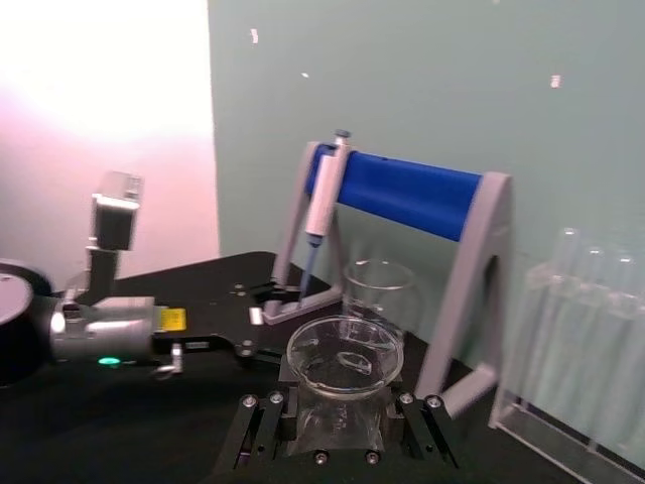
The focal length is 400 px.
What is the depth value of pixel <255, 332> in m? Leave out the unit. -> 0.366
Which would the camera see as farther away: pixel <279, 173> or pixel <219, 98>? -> pixel <219, 98>
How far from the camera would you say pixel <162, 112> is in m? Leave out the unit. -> 0.940
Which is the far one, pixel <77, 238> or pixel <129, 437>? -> pixel <77, 238>
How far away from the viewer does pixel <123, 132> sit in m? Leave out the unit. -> 0.908
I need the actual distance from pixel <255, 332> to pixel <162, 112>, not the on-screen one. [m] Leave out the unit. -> 0.763
